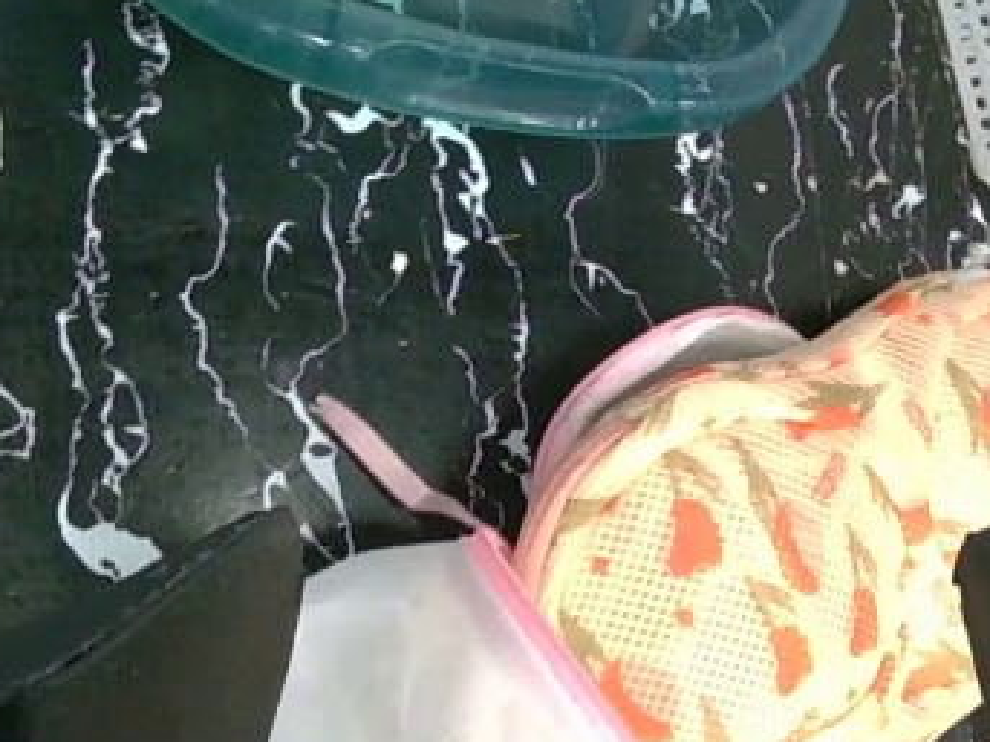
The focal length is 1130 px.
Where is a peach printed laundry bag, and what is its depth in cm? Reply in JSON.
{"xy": [751, 515], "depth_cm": 33.8}
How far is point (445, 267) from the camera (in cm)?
37.2
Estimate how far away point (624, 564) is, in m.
0.325
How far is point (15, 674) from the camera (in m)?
0.089
